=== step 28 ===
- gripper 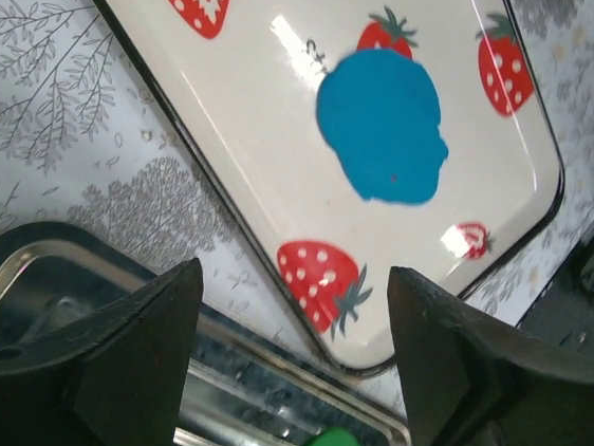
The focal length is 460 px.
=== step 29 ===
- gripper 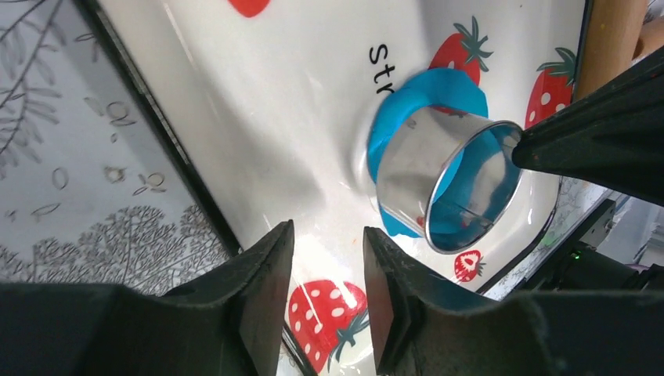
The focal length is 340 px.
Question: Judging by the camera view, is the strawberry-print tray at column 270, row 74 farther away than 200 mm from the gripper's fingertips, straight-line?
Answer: No

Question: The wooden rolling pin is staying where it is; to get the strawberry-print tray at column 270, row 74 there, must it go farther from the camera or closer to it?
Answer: Farther

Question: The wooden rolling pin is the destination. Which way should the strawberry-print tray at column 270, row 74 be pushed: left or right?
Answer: Right

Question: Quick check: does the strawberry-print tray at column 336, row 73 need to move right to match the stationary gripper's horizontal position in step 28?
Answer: No

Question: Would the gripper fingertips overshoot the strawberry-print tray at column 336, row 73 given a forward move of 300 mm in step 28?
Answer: Yes

